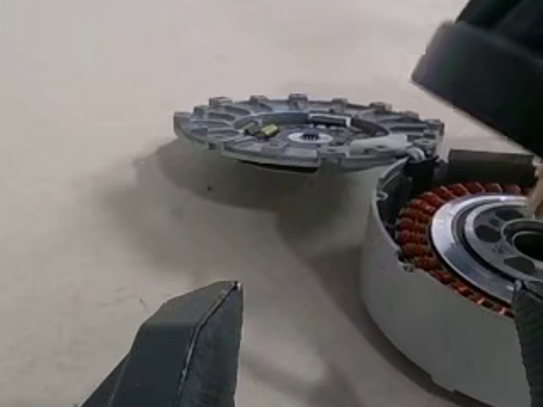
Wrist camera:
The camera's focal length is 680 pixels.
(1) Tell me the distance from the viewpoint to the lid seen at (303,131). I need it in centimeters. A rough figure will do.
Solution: 24
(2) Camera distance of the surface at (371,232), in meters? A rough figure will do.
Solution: 0.18
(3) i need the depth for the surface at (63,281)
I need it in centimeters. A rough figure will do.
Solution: 18
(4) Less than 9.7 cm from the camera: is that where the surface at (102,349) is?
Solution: no
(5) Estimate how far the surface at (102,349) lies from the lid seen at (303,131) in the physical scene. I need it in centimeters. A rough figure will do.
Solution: 12
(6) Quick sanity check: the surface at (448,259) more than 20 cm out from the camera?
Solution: no
